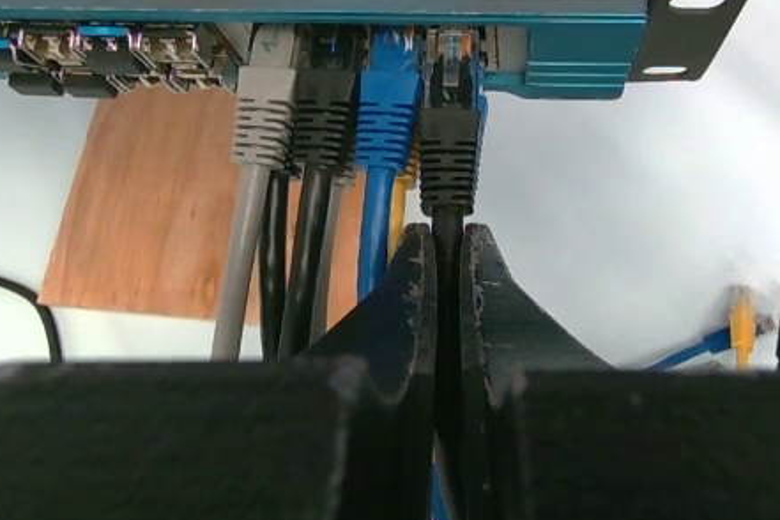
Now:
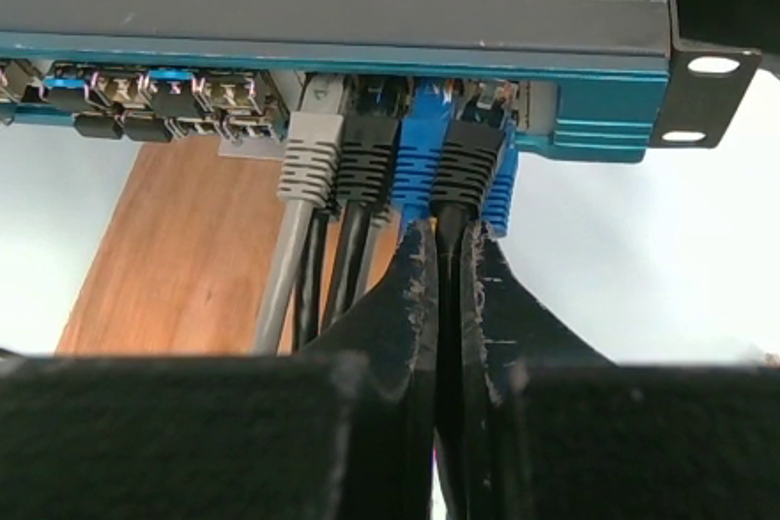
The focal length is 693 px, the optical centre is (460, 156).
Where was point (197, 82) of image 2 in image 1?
[133, 38]
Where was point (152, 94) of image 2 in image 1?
[87, 52]
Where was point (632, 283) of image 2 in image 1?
[616, 185]
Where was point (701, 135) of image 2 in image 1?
[683, 68]
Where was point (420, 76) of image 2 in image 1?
[377, 24]
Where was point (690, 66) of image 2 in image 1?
[671, 3]
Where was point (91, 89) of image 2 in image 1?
[18, 48]
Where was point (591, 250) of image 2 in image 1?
[575, 152]
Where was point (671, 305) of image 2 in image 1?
[655, 205]
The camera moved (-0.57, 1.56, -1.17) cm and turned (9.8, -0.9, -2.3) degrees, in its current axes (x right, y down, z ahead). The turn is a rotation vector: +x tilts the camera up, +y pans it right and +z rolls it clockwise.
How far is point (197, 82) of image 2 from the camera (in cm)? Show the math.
In image 1: (133, 38)
Lens distortion: small
Without the rotation = (133, 38) rotated by (-9.8, 0.9, 2.3) degrees = (154, 146)
Shift in y = 146 - 82 = 64 px
Pixels from centre = 146 - 156 = -10 px
Depth = (focal length * move down - pixels from centre * move ahead) / shift = (693 * 1.56 - (-10) * (-1.17)) / 64 = (1081.08 - 11.7) / 64 = 1069.38 / 64 = 16.7 cm
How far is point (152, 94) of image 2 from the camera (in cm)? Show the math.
In image 1: (87, 52)
Lens distortion: small
Without the rotation = (87, 52) rotated by (-9.8, 0.9, 2.3) degrees = (108, 157)
Shift in y = 157 - 94 = 63 px
Pixels from centre = 157 - 156 = 1 px
Depth = (focal length * move down - pixels from centre * move ahead) / shift = (693 * 1.56 - 1 * (-1.17)) / 63 = (1081.08 - (-1.17)) / 63 = 1082.25 / 63 = 17.2 cm
